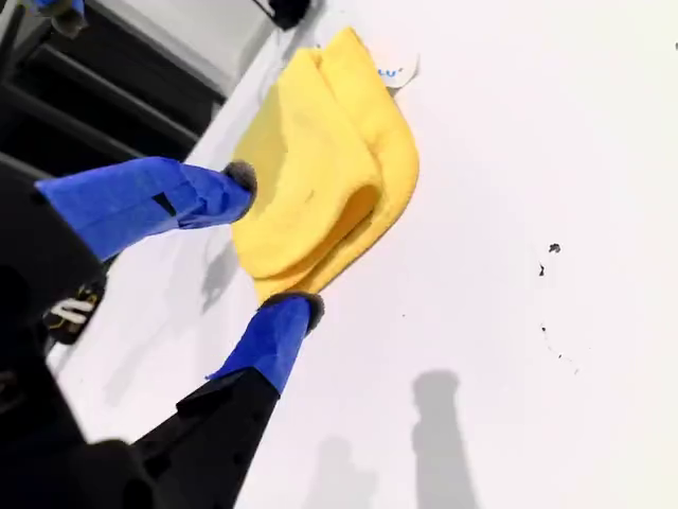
From where the picture was taken, point x=275, y=441 is about 217 mm away.
When point x=315, y=264 and point x=219, y=239 are compared by camera distance, the farther is point x=219, y=239.
The depth of point x=629, y=340 is 122 mm.
The distance between the lens and point x=353, y=407 is 188 mm.
Along the camera's viewing axis, point x=513, y=250 is 160 mm out.
The distance from the camera to point x=550, y=170 is 161 mm.
